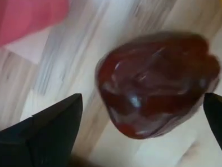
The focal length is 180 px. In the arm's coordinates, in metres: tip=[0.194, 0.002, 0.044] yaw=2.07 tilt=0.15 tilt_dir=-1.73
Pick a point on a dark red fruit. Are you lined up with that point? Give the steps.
Dark red fruit: pixel (157, 83)
Going straight down, the gripper lands at: (146, 101)
Error right in the image ~ 0.007 m
Error up in the image ~ 0.012 m
Image right, in the arm's axes = (cos(yaw), sin(yaw)) = (cos(2.07), sin(2.07)) = (-0.479, 0.878)
Image up, in the arm's axes = (-sin(yaw), cos(yaw)) = (-0.878, -0.479)
Move = error right * image right + error up * image up = 0.007 * (-0.479, 0.878) + 0.012 * (-0.878, -0.479) = (-0.014, 0.000) m
Goal = tip + move = (0.194, 0.002) + (-0.014, 0.000) = (0.180, 0.002) m
Distance to move = sqrt((-0.014)**2 + 0.000**2) = 0.014 m
Lined up (within 0.02 m)? 0.014 < 0.02, so yes
